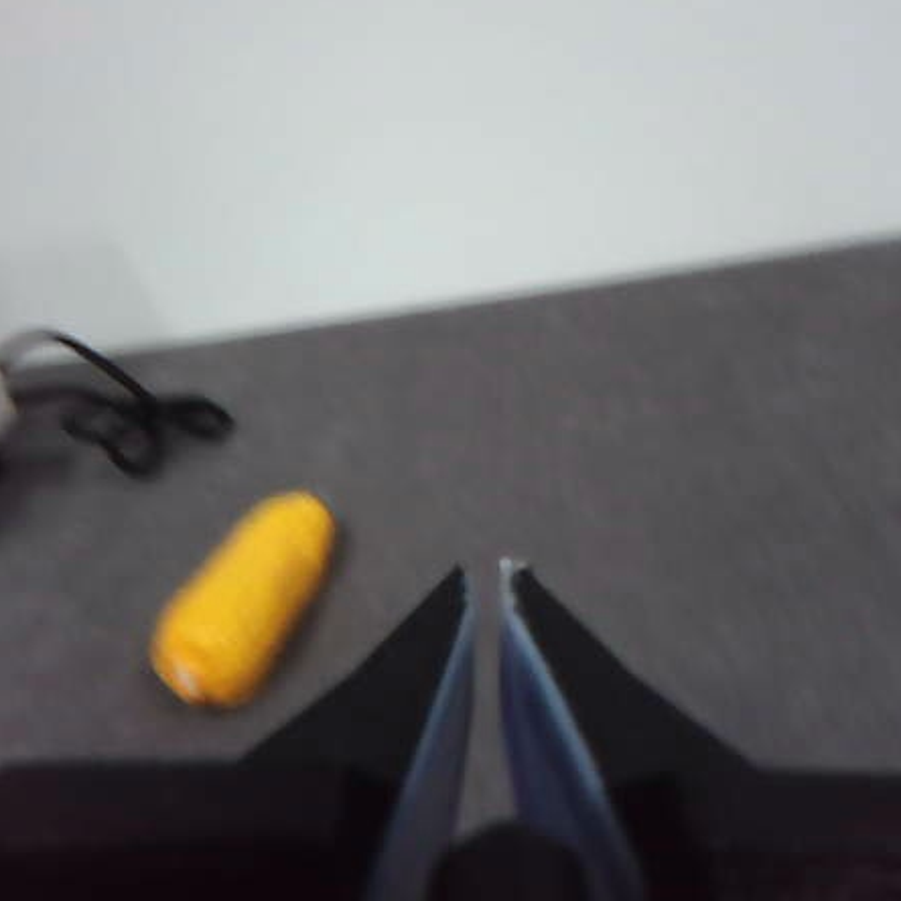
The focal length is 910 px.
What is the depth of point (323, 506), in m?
0.47
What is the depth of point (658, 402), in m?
0.58
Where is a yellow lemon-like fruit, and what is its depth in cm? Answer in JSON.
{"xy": [226, 626], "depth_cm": 37.7}
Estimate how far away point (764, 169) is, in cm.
75.1
